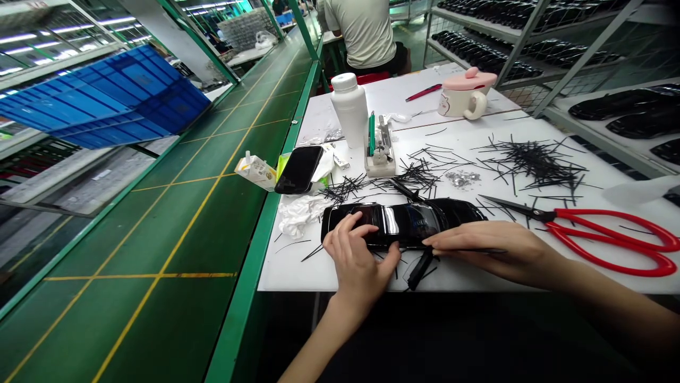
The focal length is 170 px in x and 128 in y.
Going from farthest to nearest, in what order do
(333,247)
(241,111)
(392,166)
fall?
(241,111) → (392,166) → (333,247)

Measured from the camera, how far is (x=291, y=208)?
32.5 cm

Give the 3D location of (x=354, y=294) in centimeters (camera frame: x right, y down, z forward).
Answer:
(0.9, 16.2, 20.0)

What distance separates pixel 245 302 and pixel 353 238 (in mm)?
256

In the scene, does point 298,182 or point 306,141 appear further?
point 306,141

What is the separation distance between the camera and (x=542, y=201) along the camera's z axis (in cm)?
25.9

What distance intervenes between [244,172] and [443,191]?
387 millimetres

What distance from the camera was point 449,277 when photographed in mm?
226

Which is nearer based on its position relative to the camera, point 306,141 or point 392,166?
point 392,166

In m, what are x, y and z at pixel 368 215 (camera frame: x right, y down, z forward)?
(0.034, 0.049, 0.261)

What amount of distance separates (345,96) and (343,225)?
304 millimetres

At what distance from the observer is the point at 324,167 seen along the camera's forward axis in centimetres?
35.9

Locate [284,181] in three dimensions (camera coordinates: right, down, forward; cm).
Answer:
(-16.3, -3.3, 43.7)

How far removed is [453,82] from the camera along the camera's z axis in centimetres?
38.7

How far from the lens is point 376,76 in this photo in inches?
53.12

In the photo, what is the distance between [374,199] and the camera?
1.060 feet

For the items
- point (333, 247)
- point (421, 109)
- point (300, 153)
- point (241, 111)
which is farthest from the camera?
point (241, 111)

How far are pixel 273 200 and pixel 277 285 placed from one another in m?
0.228

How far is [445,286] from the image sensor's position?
0.222 meters

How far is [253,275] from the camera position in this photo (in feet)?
0.997

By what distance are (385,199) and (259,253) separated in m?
0.280

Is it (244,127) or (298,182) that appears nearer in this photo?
(298,182)

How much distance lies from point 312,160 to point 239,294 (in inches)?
14.89
